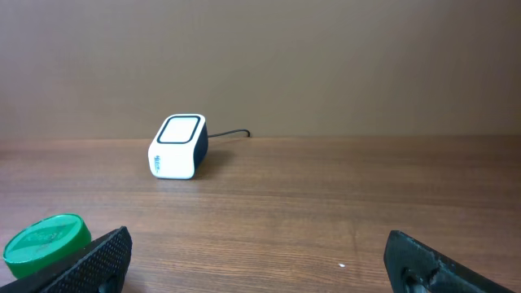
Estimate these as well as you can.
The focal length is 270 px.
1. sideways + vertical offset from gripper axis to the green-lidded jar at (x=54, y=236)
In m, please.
Shift 0.197 m left and 0.113 m down.
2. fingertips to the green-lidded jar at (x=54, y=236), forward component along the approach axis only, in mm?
Close to 120 mm.
